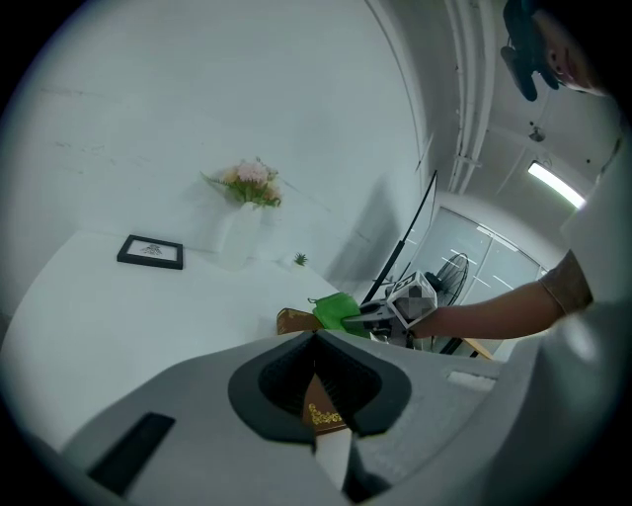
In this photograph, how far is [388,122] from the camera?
687mm

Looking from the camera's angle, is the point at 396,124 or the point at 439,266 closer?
the point at 396,124

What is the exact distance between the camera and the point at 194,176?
0.298 metres

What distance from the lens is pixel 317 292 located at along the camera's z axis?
585mm

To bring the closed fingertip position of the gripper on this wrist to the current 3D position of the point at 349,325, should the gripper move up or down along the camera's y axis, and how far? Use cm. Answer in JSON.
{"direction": "down", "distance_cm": 10.7}

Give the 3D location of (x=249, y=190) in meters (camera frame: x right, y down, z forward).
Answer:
(-0.164, -0.158, 0.337)

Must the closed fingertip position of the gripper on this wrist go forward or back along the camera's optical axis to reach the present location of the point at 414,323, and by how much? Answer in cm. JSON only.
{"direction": "forward", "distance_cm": 11.1}

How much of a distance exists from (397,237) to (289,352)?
227.6cm

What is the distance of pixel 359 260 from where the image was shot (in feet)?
4.412

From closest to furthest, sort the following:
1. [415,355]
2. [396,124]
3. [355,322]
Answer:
1. [415,355]
2. [355,322]
3. [396,124]

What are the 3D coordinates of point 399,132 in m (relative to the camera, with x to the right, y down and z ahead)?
(0.608, -0.874, 0.817)

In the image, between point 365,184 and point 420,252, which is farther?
point 420,252

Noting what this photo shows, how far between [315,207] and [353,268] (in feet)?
2.666

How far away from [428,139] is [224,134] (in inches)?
84.19

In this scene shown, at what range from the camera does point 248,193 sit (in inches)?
13.45

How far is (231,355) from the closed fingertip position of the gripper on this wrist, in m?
0.070

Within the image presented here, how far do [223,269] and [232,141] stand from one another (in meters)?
0.359

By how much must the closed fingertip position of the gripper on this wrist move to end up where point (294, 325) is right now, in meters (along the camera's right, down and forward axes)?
(-0.047, 0.083, 0.154)

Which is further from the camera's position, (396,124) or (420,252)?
(420,252)

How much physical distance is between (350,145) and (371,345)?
777mm

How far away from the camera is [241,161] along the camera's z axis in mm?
364

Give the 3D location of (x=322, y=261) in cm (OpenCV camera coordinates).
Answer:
(4.3, 4.8, 91.0)

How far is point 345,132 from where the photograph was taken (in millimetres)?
545

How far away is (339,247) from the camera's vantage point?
3.165 ft

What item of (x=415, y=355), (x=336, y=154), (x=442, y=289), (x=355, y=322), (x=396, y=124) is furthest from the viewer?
(x=442, y=289)

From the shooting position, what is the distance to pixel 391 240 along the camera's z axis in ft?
5.959

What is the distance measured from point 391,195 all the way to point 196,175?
4.409 ft
